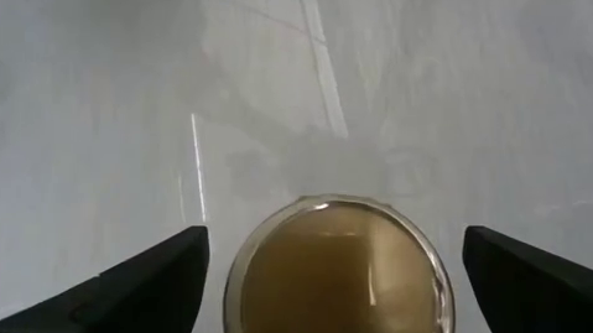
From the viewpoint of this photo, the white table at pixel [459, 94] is 238 mm away.
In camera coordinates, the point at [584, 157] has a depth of 225 mm.
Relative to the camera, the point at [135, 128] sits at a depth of 232 mm.
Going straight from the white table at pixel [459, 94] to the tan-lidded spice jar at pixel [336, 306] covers 182 mm.
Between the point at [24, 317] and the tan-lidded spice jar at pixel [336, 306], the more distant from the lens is the tan-lidded spice jar at pixel [336, 306].
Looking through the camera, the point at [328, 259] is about 101 mm away.
